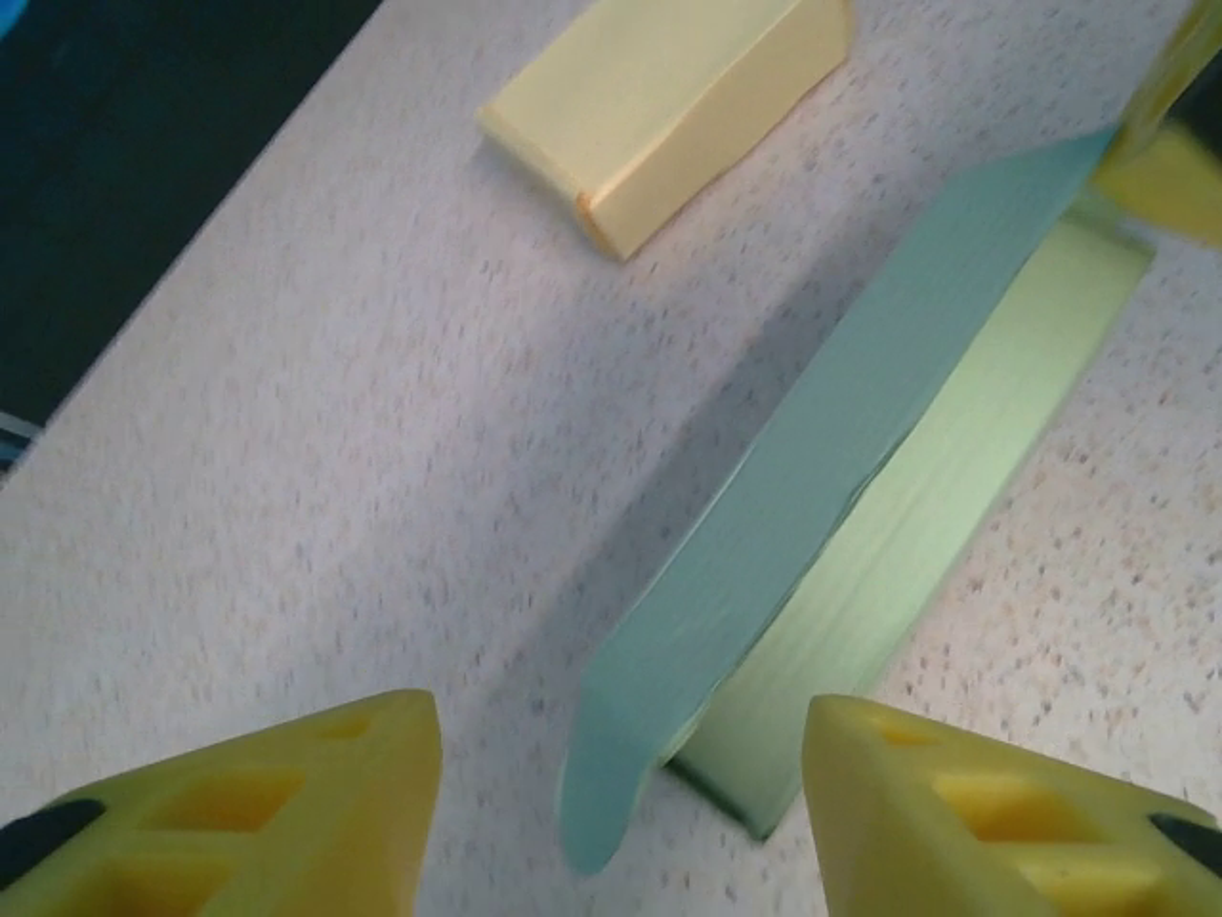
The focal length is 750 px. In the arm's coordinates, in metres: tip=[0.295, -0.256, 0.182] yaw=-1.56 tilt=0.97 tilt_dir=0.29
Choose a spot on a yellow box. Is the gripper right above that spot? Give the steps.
Yellow box: at (669, 96)
Where the gripper would land: (745, 760)
Error right in the image ≈ -0.029 m
Error up in the image ≈ 0.268 m
Image right, in the arm's axes = (cos(yaw), sin(yaw)) = (cos(-1.56), sin(-1.56)) = (0.011, -1.000)
Image up, in the arm's axes = (-sin(yaw), cos(yaw)) = (1.000, 0.011)
Move = error right · image right + error up · image up = -0.029 · (0.011, -1.000) + 0.268 · (1.000, 0.011) = (0.268, 0.032) m
New position = tip + move = (0.295, -0.256) + (0.268, 0.032) = (0.563, -0.224) m
Distance to move = √(0.268² + 0.032²) = 0.270 m
Lined up (within 0.02 m)? 0.270 ≥ 0.02, so no
